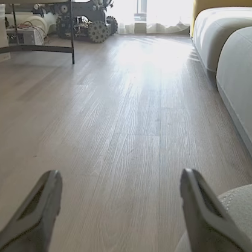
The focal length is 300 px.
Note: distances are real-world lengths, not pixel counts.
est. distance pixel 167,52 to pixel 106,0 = 0.99 meters.
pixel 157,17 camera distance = 3.57 meters.
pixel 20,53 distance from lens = 2.52 meters.
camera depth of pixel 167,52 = 2.58 meters.
